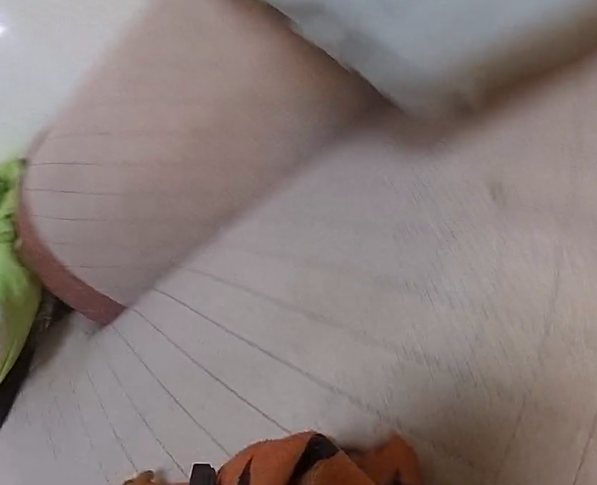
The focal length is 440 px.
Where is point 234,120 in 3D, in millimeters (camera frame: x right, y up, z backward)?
(-55, 115, -396)

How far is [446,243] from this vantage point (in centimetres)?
23.9

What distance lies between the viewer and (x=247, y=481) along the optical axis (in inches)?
3.57

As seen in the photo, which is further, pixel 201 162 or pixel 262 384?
pixel 201 162

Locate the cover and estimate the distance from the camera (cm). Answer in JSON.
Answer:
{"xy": [509, 357], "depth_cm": 17.6}

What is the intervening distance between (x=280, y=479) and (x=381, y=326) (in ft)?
0.50

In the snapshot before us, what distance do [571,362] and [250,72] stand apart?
0.33 m

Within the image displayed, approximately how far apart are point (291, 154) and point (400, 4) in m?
0.22

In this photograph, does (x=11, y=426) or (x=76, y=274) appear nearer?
(x=76, y=274)

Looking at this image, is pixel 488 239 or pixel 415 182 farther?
pixel 415 182

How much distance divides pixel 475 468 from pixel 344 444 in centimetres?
7.1

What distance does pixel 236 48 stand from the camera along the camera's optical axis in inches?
14.46

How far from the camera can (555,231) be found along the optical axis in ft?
0.64

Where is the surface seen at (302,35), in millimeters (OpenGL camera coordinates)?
(10, 181, -351)

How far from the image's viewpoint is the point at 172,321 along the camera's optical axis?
396 mm

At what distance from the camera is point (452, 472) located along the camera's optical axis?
15.9cm

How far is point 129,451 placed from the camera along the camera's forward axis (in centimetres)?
31.6

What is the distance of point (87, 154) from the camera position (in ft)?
1.44
